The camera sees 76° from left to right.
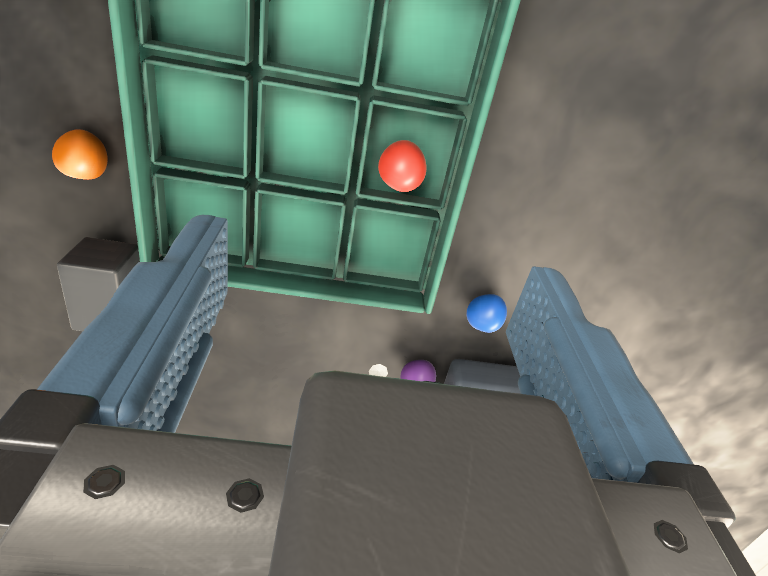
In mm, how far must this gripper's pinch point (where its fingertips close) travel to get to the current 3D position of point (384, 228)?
119

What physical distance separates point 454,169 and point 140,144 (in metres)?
0.154

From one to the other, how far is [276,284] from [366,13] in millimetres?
141

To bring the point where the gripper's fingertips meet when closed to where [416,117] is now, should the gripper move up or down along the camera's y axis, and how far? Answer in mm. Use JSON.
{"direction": "up", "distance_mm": 81}

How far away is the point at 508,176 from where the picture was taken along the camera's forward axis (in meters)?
0.262

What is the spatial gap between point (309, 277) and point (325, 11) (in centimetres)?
13.4

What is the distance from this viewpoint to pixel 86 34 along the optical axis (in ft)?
0.732

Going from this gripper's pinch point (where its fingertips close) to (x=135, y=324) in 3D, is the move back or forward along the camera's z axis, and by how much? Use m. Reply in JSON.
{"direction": "back", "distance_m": 0.058}

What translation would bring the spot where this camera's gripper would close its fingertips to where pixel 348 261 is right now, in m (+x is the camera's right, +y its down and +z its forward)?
(-0.018, -0.012, 0.113)

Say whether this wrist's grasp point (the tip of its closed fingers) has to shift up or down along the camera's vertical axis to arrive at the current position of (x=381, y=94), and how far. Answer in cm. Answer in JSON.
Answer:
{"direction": "up", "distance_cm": 9.0}

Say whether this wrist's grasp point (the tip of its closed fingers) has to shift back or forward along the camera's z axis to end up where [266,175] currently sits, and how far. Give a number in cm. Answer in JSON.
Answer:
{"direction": "forward", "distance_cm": 8.9}

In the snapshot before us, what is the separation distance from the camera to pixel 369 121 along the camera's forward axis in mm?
228

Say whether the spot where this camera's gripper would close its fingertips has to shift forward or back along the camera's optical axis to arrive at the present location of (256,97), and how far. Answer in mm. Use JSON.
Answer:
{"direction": "forward", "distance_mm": 76}

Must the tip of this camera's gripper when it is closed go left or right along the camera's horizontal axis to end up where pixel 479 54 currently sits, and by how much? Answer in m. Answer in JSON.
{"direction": "right", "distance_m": 0.044}

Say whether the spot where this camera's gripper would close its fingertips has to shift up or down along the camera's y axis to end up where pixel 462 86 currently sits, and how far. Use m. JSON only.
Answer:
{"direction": "up", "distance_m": 0.093}

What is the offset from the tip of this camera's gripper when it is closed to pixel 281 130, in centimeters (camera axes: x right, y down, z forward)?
(-4.9, -7.6, 8.5)

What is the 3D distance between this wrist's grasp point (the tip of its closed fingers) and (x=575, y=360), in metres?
0.066

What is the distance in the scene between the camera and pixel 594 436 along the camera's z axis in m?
0.103

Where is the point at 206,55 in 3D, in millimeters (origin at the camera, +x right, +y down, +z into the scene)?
(-77, -101, 212)

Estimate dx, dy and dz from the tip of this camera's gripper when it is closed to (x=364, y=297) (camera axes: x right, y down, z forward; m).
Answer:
(-0.009, 0.008, 0.116)
